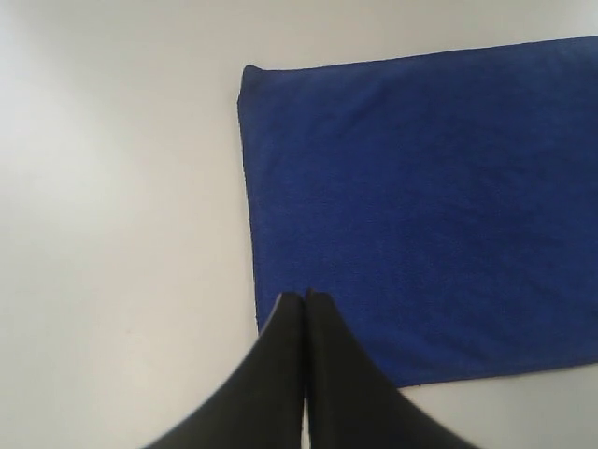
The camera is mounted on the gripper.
Input: Would you say pixel (179, 105) lies more than 0.8 metres from where the camera is?
Output: No.
Input: Give the depth of pixel (231, 380) relative to the camera. Answer in m.
Output: Maybe 0.08 metres.
Input: I'd like to know the distance between pixel (85, 310) and pixel (121, 91). Answer in m.
Output: About 0.22 metres.
Input: Please tell me the depth of pixel (279, 125) as seen from the camera. Answer in m.
Output: That's 0.42 metres.
Input: Tell which is farther away: pixel (88, 375) or pixel (242, 81).
Output: That would be pixel (242, 81).
Input: Measure pixel (242, 81) to pixel (231, 380), straight line. Answer in m.
Output: Close to 0.41 metres.
Input: what is distance between pixel (88, 375) and pixel (179, 105)
Answer in m.
Output: 0.25 metres or so.
Input: camera to pixel (121, 91) distance pls
Answer in m.
Output: 0.46 metres or so.
